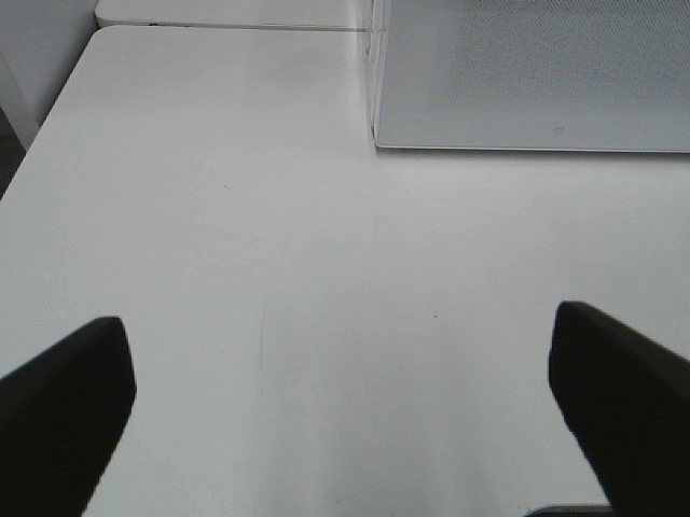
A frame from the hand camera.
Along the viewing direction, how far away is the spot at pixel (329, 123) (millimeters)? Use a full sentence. The image puts the spot at pixel (329, 123) at a depth of 573 millimetres.
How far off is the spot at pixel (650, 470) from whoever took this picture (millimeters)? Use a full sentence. From the lens, the spot at pixel (650, 470) is about 89 millimetres away.
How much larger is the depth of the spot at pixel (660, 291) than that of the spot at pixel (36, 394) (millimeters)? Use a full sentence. Relative to the camera, the spot at pixel (660, 291) is deeper than the spot at pixel (36, 394) by 351 millimetres.
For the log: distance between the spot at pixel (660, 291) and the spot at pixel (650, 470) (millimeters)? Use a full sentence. The direct distance between the spot at pixel (660, 291) and the spot at pixel (650, 470) works out to 406 millimetres.
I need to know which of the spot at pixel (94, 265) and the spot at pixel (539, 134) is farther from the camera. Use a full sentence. Depth comparison of the spot at pixel (94, 265) and the spot at pixel (539, 134): the farther is the spot at pixel (539, 134).
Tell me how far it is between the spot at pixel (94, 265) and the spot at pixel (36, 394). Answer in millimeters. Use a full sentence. Measured point to point, the spot at pixel (94, 265) and the spot at pixel (36, 394) are 387 millimetres apart.
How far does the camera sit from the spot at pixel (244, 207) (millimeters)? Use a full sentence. The spot at pixel (244, 207) lies at roughly 488 millimetres from the camera.
